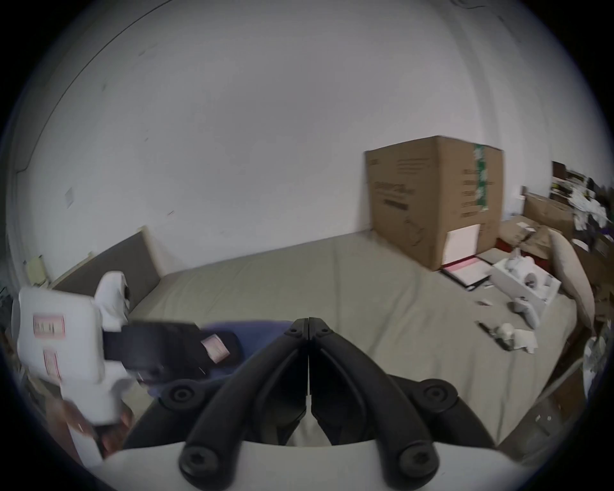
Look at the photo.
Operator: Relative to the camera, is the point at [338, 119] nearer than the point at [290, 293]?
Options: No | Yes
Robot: No
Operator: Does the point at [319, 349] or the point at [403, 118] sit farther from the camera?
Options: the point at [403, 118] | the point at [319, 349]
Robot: the point at [403, 118]
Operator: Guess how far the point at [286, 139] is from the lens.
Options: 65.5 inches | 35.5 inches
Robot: 35.5 inches
